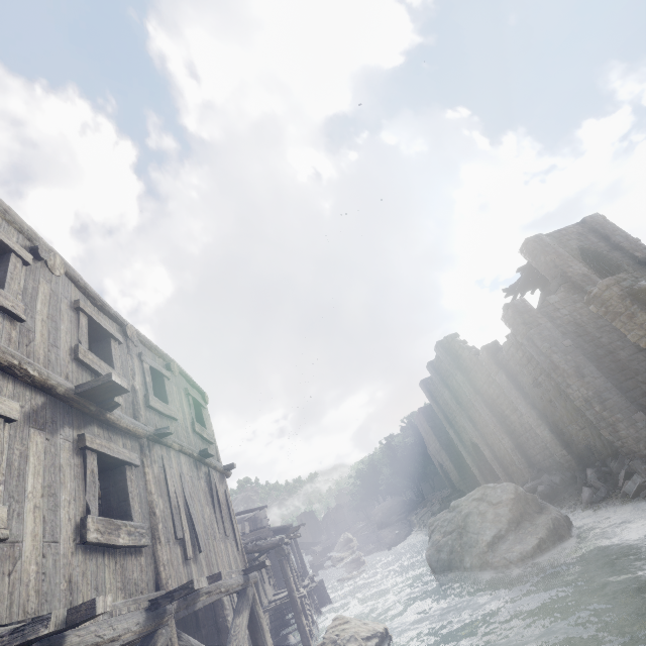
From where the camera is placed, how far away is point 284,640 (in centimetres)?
1788

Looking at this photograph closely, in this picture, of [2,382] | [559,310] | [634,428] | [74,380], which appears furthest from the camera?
[559,310]

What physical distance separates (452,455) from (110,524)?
40583 mm

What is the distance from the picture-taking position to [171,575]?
519 cm

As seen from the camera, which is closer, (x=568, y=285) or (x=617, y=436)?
(x=617, y=436)

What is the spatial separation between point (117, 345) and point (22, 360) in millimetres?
2942

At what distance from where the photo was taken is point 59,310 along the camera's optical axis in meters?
5.41

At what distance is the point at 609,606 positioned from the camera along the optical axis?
9.17m

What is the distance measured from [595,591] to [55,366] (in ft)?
51.6

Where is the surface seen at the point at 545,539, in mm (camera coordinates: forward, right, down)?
(13102, 9028, 8782)

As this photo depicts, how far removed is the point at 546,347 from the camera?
1736 cm

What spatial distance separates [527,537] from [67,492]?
16.7 meters

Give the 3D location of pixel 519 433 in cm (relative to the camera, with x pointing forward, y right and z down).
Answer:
(2353, 1430, 805)

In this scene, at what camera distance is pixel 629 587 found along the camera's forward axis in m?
9.48

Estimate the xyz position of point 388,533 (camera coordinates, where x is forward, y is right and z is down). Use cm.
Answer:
(5400, 1088, 3518)

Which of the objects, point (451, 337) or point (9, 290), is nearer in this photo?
point (9, 290)

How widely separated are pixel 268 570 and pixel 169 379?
73.3 feet

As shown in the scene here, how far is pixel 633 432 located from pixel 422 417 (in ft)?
90.4

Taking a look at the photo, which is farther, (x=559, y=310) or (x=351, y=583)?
(x=351, y=583)

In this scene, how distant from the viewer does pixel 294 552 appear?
3572 centimetres

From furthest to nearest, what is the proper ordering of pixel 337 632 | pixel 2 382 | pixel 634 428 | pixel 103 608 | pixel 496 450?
pixel 496 450 → pixel 634 428 → pixel 337 632 → pixel 2 382 → pixel 103 608

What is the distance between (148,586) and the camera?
464 cm

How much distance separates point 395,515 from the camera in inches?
2238
